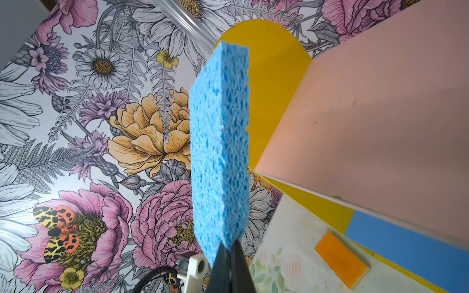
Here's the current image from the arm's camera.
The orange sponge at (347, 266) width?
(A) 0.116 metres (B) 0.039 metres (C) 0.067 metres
C

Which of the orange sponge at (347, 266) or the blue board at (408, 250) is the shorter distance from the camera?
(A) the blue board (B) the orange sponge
A

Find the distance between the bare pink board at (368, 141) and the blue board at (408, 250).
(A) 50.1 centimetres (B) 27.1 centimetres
B

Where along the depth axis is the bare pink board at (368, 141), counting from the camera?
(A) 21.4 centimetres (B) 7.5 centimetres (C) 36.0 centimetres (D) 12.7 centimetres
D

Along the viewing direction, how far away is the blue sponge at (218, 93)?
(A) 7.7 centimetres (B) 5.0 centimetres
A

